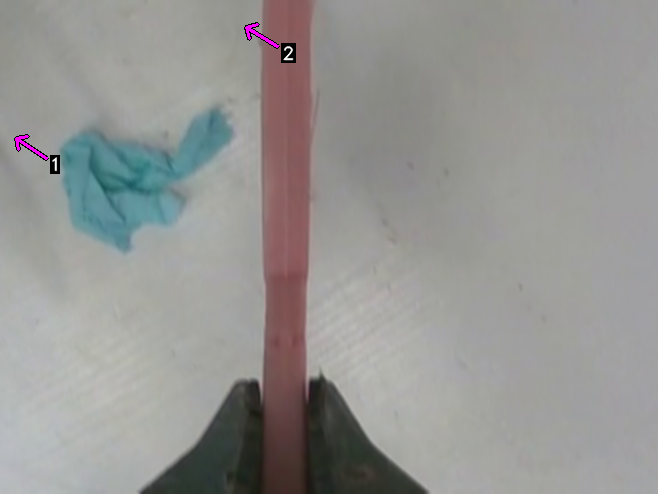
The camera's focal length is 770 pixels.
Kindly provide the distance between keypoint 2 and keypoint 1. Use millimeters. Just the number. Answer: 115
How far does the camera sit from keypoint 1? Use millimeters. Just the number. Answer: 347
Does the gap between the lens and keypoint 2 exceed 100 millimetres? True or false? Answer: true
